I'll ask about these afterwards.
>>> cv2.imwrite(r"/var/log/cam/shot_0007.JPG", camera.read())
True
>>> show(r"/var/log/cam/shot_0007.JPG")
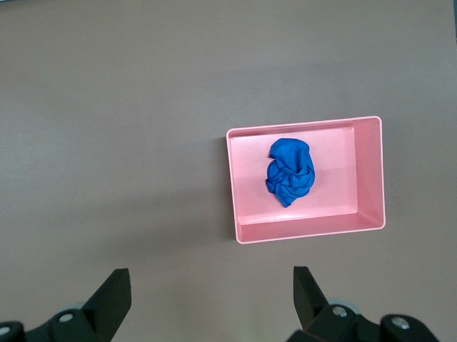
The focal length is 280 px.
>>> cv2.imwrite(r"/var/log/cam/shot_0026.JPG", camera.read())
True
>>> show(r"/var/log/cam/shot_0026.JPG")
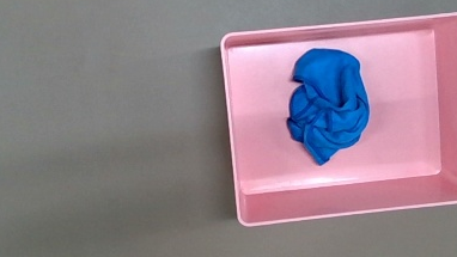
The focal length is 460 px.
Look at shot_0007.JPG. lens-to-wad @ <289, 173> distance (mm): 626
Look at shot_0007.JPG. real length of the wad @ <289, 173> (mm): 158
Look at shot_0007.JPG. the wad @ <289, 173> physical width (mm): 108
